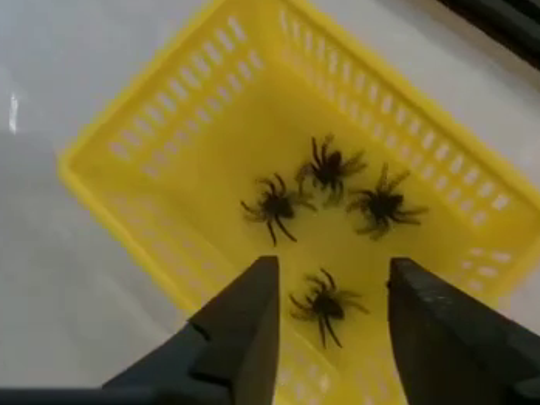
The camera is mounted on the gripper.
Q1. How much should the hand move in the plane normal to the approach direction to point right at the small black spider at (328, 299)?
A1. right 0.3 centimetres, down 6.0 centimetres

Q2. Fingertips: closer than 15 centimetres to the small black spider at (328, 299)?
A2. yes

